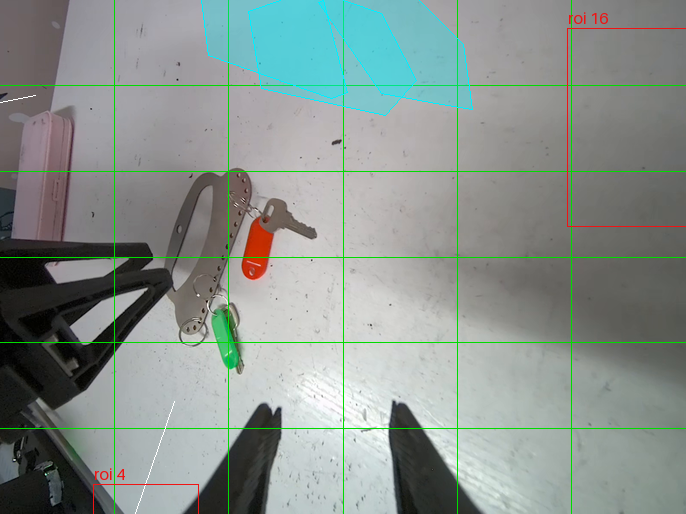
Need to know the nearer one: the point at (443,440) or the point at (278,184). the point at (443,440)
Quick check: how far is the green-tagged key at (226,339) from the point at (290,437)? 87 mm
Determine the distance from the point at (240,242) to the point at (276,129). 93 mm
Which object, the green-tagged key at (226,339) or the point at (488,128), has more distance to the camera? the green-tagged key at (226,339)
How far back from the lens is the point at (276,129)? 235 mm
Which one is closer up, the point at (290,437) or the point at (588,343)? the point at (588,343)
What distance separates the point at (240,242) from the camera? 246 mm
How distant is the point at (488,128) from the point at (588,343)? 115 mm
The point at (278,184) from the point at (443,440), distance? 198 mm
